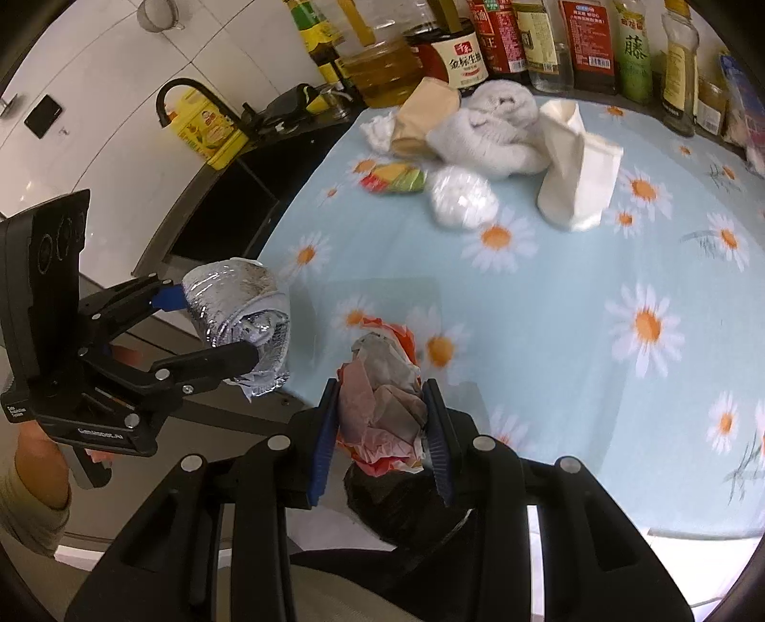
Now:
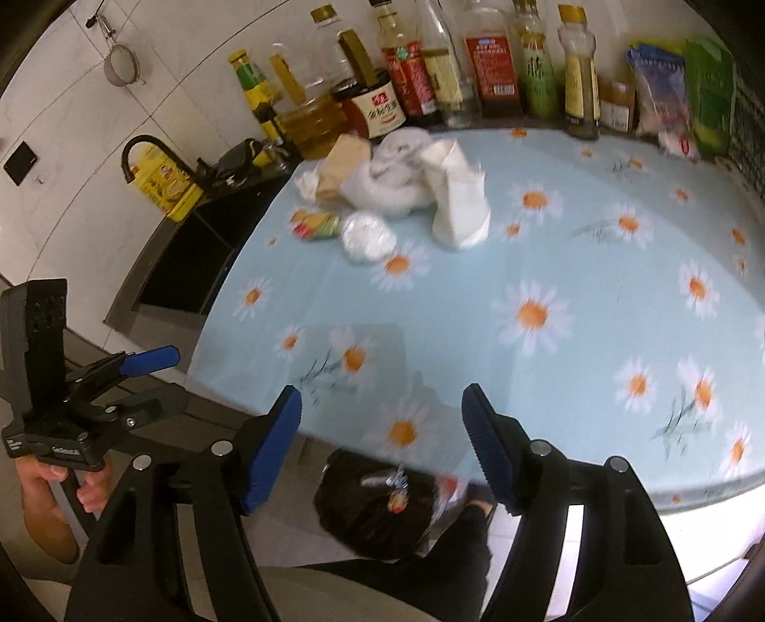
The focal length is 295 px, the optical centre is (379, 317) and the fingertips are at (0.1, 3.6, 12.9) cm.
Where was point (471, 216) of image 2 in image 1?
[597, 194]
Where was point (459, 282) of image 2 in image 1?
[571, 271]
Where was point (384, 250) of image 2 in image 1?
[484, 217]
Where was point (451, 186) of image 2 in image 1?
[586, 153]
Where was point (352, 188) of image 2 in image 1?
[443, 138]
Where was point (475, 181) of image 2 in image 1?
[612, 154]
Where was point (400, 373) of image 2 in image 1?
[497, 377]
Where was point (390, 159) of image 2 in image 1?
[489, 112]
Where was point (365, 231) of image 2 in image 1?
[464, 190]
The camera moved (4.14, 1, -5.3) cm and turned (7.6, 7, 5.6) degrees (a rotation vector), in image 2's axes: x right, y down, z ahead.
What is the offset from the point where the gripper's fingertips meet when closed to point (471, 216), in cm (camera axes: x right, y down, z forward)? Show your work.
Match in image 1: (597, 194)
Lens distortion: too large to triangulate
Estimated depth ~ 21.7 cm
Right of the camera ~ 7.4 cm
Down from the camera ~ -8.0 cm
Offset = (right, down, depth) - fingertips = (7.4, -8.0, 21.7) - (0.1, 3.6, 12.9) = (7.3, -11.6, 8.8) cm
If I closed now, would that point be between the fingertips? no
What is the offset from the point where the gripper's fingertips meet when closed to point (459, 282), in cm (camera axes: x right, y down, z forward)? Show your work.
Match in image 1: (571, 271)
Lens distortion: too large to triangulate
Estimated depth ~ 24.5 cm
Right of the camera ~ 6.9 cm
Down from the camera ~ -3.0 cm
Offset = (right, down, depth) - fingertips = (6.9, -3.0, 24.5) - (0.1, 3.6, 12.9) = (6.8, -6.6, 11.6) cm
If I closed now, would that point be between the fingertips? no
